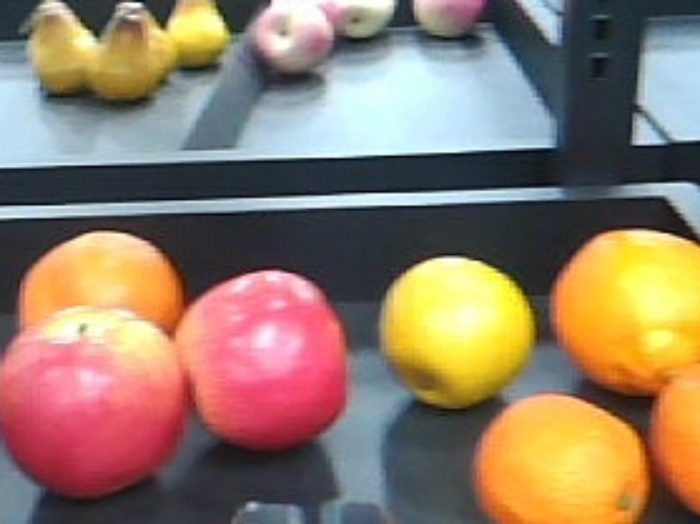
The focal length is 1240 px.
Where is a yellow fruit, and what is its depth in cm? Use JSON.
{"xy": [457, 334], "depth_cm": 66.3}
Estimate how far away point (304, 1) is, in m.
1.325
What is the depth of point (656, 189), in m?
0.816
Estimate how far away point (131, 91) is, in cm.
126.2
